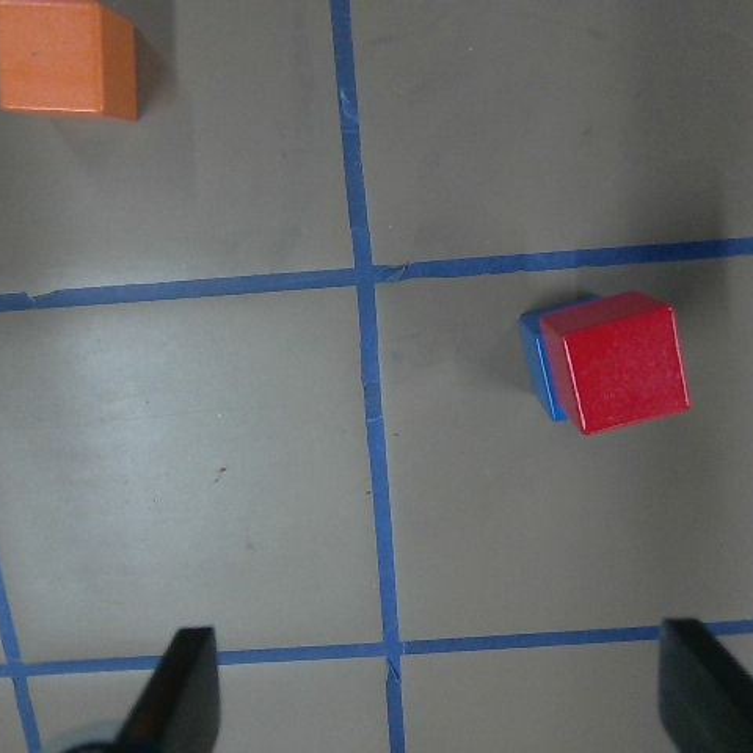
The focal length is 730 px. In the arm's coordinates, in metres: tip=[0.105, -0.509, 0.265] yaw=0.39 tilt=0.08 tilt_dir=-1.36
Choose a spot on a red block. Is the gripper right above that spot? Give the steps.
Red block: pixel (615, 360)
Going straight down, the gripper lands at: (407, 390)
Error right in the image ≈ 0.091 m
Error up in the image ≈ 0.031 m
Image right, in the arm's axes = (cos(yaw), sin(yaw)) = (cos(0.39), sin(0.39)) = (0.925, 0.380)
Image up, in the arm's axes = (-sin(yaw), cos(yaw)) = (-0.380, 0.925)
Move = error right × image right + error up × image up = 0.091 × (0.925, 0.380) + 0.031 × (-0.380, 0.925) = (0.072, 0.063) m
Target = tip + move = (0.105, -0.509) + (0.072, 0.063) = (0.177, -0.446) m
Length of the move = √(0.072² + 0.063²) = 0.096 m
Lined up (within 0.02 m)? 0.096 ≥ 0.02, so no
